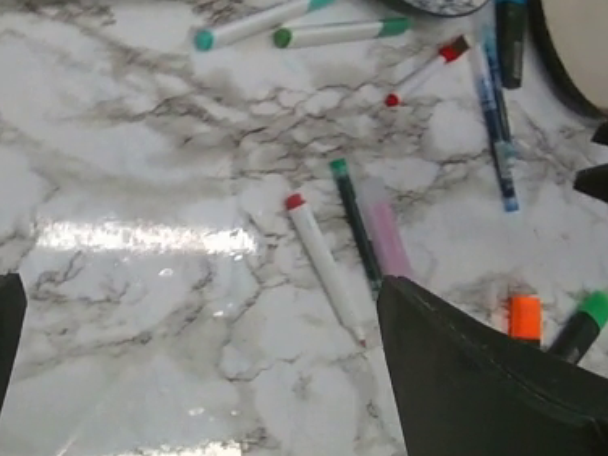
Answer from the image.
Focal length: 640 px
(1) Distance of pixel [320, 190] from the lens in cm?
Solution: The depth is 42.8 cm.
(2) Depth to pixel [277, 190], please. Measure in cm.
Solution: I'd estimate 40.6 cm.
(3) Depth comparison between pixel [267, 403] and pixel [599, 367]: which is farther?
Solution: My answer is pixel [599, 367].
